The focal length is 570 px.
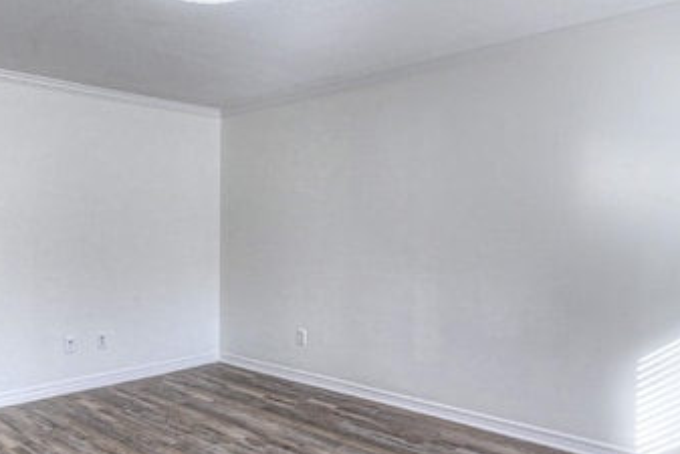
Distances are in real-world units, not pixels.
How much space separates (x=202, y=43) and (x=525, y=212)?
221cm

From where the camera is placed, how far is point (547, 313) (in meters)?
3.63

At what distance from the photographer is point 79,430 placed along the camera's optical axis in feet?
11.1

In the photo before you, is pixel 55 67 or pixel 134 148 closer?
pixel 55 67

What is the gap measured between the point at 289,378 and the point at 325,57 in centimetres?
264

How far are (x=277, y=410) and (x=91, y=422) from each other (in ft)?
4.19

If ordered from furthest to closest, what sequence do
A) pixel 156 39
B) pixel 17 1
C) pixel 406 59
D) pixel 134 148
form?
pixel 134 148 → pixel 406 59 → pixel 156 39 → pixel 17 1

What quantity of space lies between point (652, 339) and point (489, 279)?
2.98 feet

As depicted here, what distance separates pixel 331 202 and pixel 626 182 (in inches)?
79.2

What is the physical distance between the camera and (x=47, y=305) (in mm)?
4066

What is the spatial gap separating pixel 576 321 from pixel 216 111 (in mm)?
3504

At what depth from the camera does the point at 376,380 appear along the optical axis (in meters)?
4.36

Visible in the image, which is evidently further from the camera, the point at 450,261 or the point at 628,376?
the point at 450,261

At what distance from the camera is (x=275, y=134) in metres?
5.01

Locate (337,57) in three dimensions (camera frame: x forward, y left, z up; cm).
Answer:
(384, 4, 111)

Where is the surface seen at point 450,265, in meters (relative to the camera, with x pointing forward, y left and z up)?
(4.01, -0.70, -0.26)

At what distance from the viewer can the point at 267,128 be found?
5.07 metres

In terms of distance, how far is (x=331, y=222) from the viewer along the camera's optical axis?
4.62 meters

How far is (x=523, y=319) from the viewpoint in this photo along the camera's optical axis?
3.71m

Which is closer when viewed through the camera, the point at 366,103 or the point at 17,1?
the point at 17,1

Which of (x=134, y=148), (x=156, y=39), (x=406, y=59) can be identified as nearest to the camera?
(x=156, y=39)

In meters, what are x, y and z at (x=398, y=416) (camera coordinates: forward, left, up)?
(4.03, -0.37, -1.31)

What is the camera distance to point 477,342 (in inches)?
153
